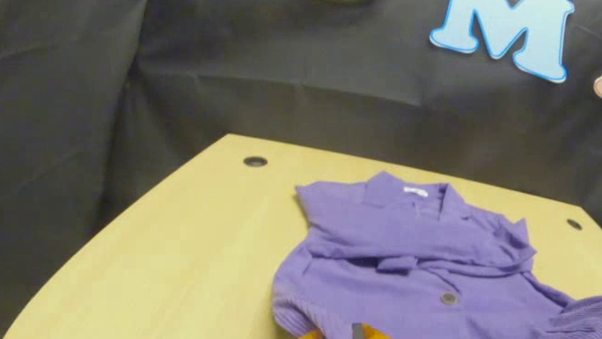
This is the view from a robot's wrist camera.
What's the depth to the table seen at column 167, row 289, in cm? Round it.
33 centimetres

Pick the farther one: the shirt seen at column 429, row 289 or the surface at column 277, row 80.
the surface at column 277, row 80

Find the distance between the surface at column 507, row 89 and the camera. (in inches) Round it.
24 inches

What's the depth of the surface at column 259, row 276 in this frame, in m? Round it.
0.38 metres

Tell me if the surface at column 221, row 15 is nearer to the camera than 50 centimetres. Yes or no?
no

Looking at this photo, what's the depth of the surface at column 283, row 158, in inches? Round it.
30 inches

